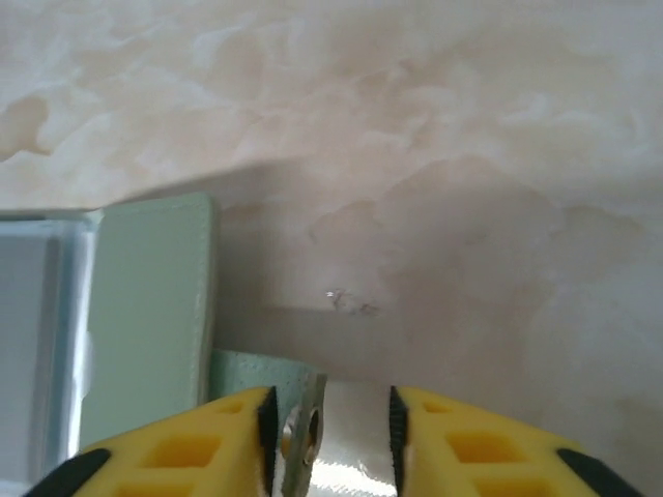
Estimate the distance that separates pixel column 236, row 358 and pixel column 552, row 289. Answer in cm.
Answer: 8.6 centimetres
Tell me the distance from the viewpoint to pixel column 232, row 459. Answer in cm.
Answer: 6.1 centimetres
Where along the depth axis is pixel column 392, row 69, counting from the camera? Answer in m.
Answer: 0.125 metres
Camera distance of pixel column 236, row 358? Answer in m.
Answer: 0.110 metres
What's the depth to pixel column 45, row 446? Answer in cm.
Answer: 14.4 centimetres
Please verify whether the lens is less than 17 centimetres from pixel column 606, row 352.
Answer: yes
